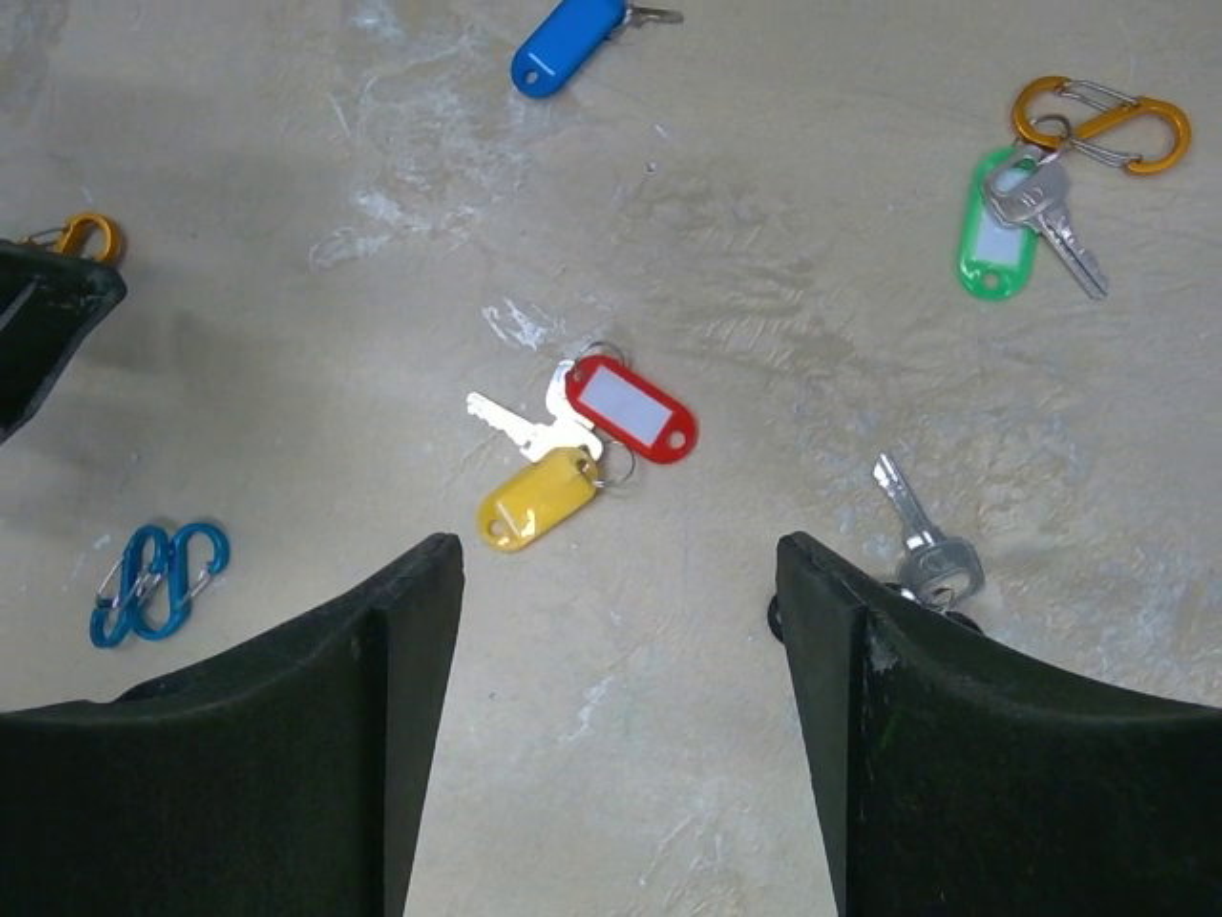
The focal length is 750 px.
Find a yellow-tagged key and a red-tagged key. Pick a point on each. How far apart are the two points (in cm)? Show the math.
Yellow-tagged key: at (558, 486), depth ≈ 25.7 cm
Red-tagged key: at (604, 390), depth ≈ 25.6 cm
Offset across the image ≈ 3.6 cm
Depth offset = 25.7 − 25.6 = 0.1 cm
Total distance = √(offset across the image² + depth offset²) = √(3.6² + 0.1²) = 3.6 cm
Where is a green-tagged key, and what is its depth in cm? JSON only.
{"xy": [995, 249], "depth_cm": 23.8}
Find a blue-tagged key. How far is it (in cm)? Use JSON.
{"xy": [587, 29], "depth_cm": 26.0}
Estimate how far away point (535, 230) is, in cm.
26.7
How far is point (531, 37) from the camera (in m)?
0.265
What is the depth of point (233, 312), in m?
0.288
